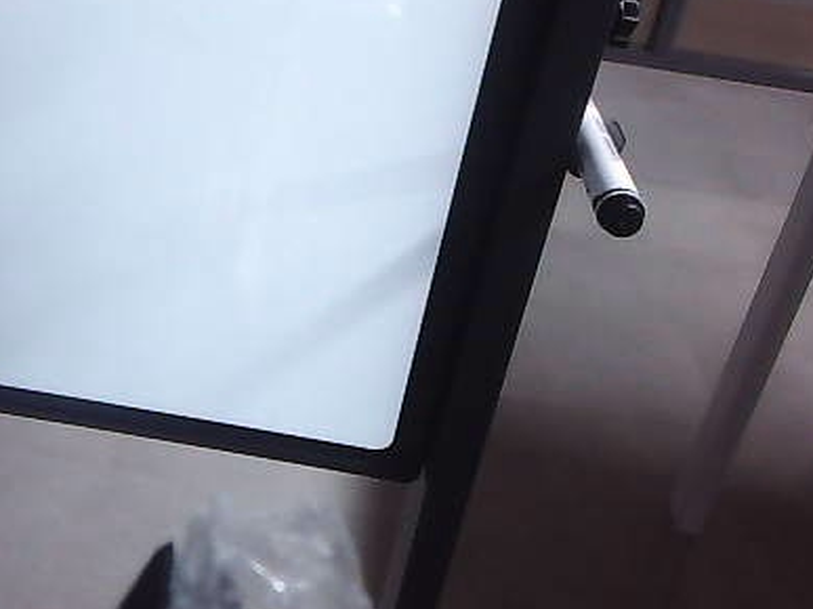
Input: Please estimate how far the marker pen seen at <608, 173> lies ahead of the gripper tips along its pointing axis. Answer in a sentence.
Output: The marker pen seen at <608, 173> is 22.8 cm ahead.
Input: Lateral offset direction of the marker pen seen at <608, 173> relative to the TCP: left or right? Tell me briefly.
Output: Right.
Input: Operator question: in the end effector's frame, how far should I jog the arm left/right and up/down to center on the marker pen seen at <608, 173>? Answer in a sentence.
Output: In the gripper's frame, pointing the fingers straight at the marker pen seen at <608, 173> calls for a shift of 11.9 cm to the right and 8.9 cm down.
